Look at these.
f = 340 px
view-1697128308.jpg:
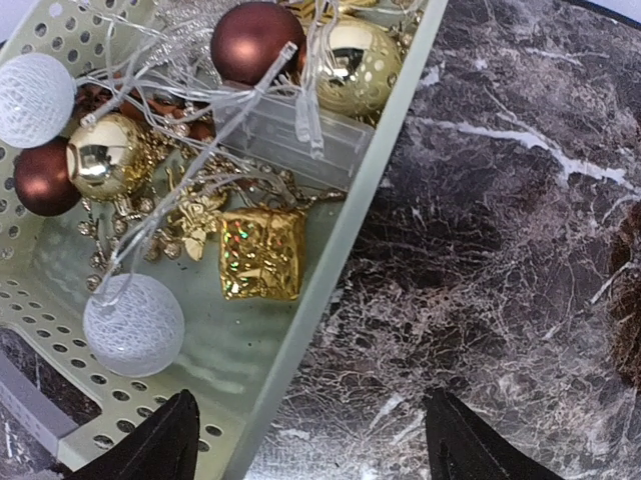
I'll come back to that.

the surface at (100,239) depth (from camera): 18.3 cm
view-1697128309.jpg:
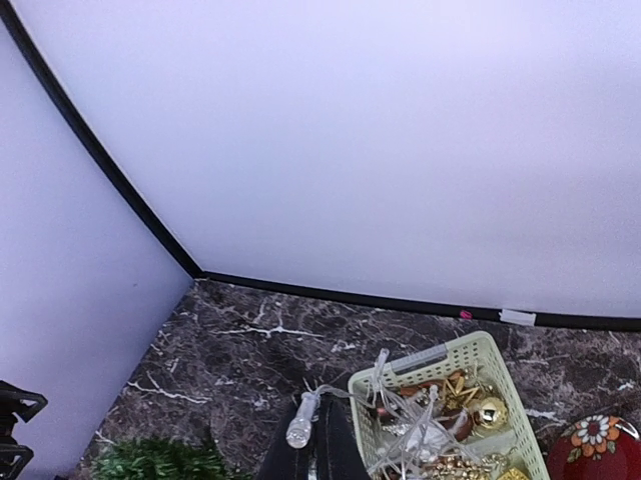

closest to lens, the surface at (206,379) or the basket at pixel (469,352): the basket at pixel (469,352)
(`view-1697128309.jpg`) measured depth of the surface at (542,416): 36.0 cm
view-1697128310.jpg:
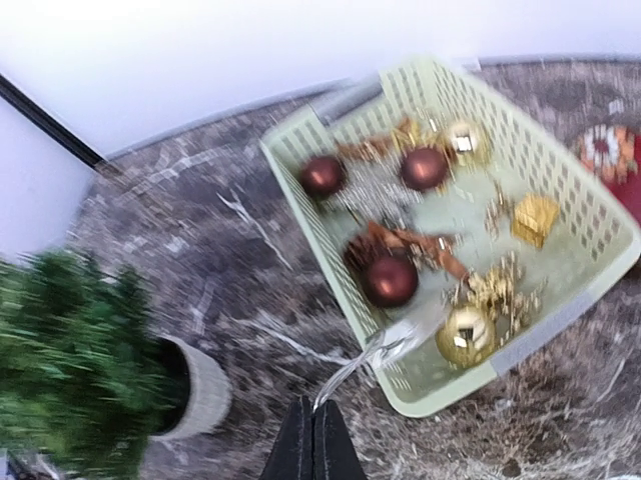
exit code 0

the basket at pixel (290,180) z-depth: 32.8 cm
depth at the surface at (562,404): 20.2 cm
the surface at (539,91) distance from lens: 33.0 cm
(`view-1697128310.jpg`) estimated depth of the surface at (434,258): 29.8 cm
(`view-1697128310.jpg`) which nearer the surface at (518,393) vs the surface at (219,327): the surface at (518,393)
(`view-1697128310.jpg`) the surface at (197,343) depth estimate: 36.8 cm
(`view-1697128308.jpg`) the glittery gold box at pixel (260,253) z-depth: 13.4 cm
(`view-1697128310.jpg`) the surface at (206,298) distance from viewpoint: 39.1 cm
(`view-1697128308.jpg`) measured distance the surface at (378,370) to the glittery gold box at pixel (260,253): 8.3 cm
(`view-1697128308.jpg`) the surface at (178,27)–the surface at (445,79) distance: 17.8 cm
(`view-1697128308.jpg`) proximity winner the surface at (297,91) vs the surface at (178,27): the surface at (297,91)
